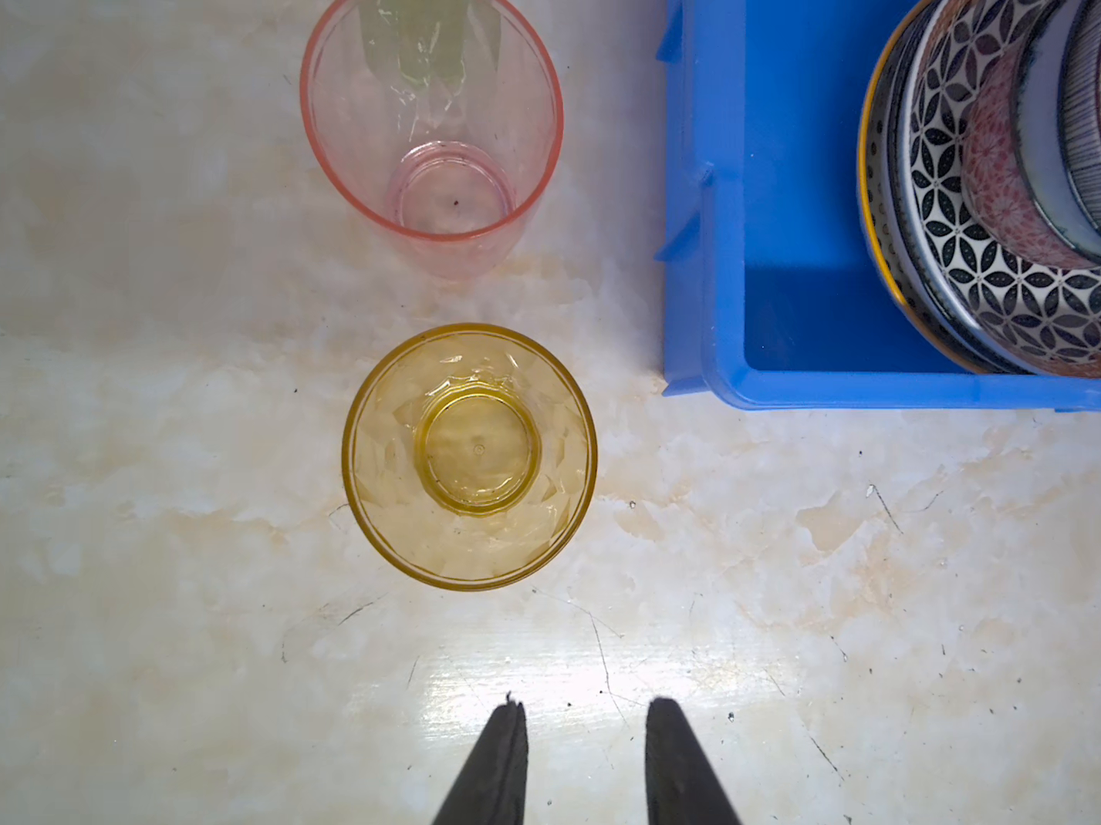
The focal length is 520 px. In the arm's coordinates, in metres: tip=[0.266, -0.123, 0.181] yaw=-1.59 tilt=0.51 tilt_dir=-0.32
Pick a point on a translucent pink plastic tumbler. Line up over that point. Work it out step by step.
Translucent pink plastic tumbler: pixel (427, 152)
Spot straight below the gripper: (520, 558)
Gap right in the image ~ -0.046 m
Gap up in the image ~ 0.186 m
Image right, in the arm's axes = (cos(yaw), sin(yaw)) = (cos(-1.59), sin(-1.59)) = (-0.019, -1.000)
Image up, in the arm's axes = (-sin(yaw), cos(yaw)) = (1.000, -0.019)
Move = gap right * image right + gap up * image up = -0.046 * (-0.019, -1.000) + 0.186 * (1.000, -0.019) = (0.187, 0.042) m
New position = tip + move = (0.266, -0.123) + (0.187, 0.042) = (0.453, -0.081) m
Length of the move = sqrt(0.187**2 + 0.042**2) = 0.192 m
Lined up to begin with (within 0.02 m)? 0.192 >= 0.02, so no
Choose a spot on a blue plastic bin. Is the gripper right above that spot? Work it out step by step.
Blue plastic bin: pixel (786, 107)
Spot straight below the gripper: (520, 558)
Gap right in the image ~ 0.145 m
Gap up in the image ~ 0.227 m
Image right, in the arm's axes = (cos(yaw), sin(yaw)) = (cos(-1.59), sin(-1.59)) = (-0.019, -1.000)
Image up, in the arm's axes = (-sin(yaw), cos(yaw)) = (1.000, -0.019)
Move = gap right * image right + gap up * image up = 0.145 * (-0.019, -1.000) + 0.227 * (1.000, -0.019) = (0.224, -0.149) m
New position = tip + move = (0.266, -0.123) + (0.224, -0.149) = (0.490, -0.272) m
Length of the move = sqrt(0.224**2 + (-0.149)**2) = 0.269 m
Lined up (within 0.02 m)? 0.269 >= 0.02, so no
